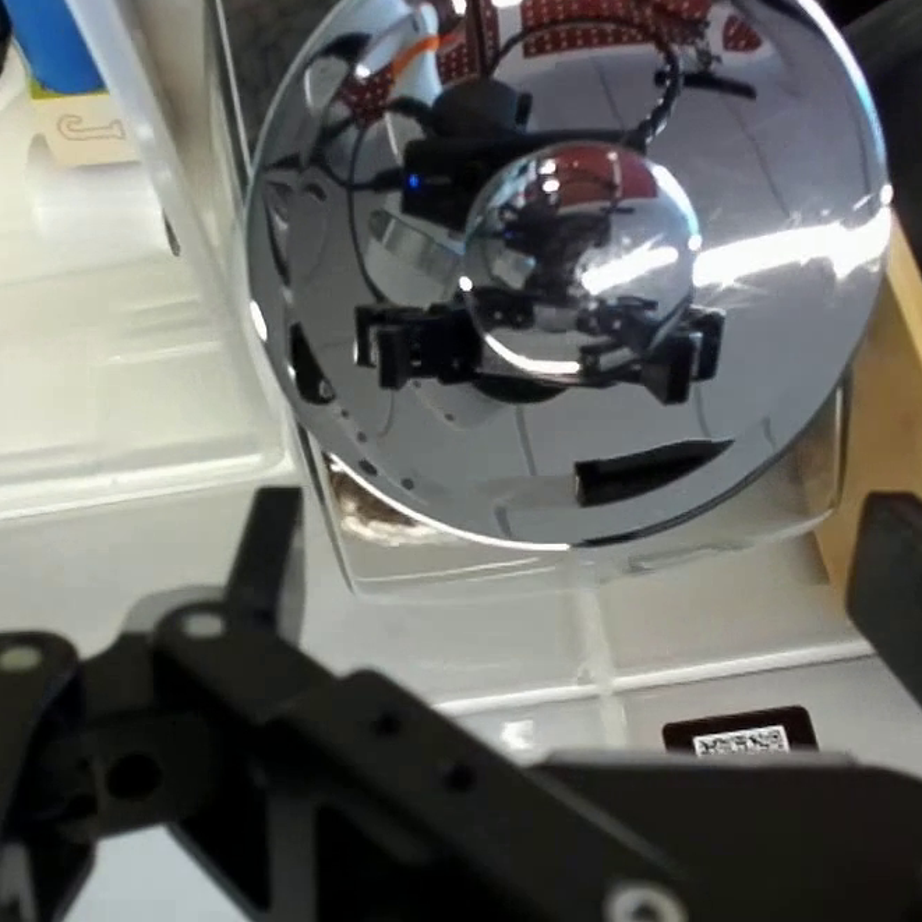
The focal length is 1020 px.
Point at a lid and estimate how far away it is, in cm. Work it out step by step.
Position in the image: (621, 261)
Edge pixels: (246, 232), (889, 232)
Size in pixels = 889 - 246 = 643 px
Physical size ≈ 12.8 cm
Depth = focal length * physical size / size in pixels = 1020 * 12.8 / 643 = 20.3 cm
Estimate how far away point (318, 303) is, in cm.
21.8
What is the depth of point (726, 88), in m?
0.192
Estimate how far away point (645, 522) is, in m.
0.218
